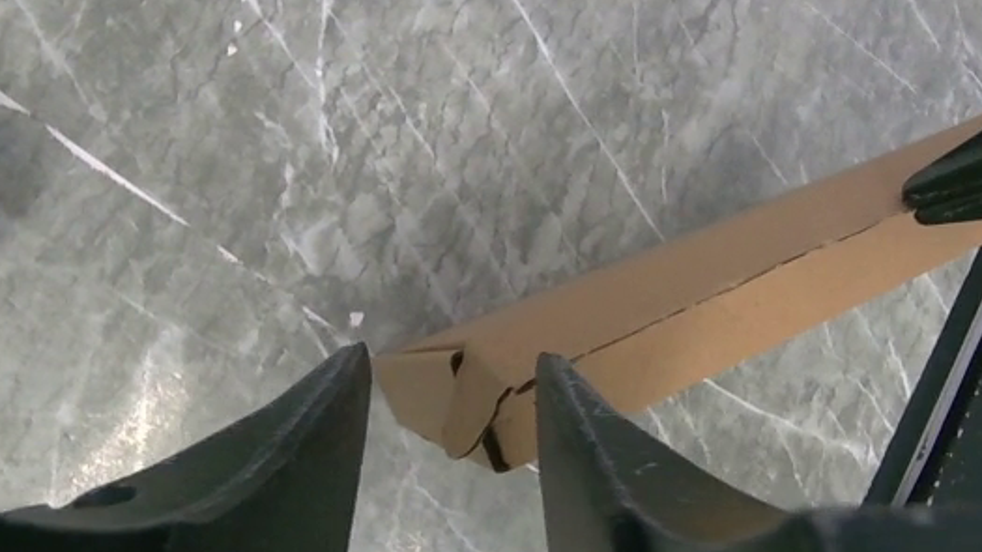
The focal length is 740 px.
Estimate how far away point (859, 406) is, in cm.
36.5
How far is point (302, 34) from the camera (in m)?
0.31
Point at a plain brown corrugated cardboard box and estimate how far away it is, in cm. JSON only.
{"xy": [651, 324], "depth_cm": 17.8}
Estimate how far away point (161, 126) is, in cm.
28.8
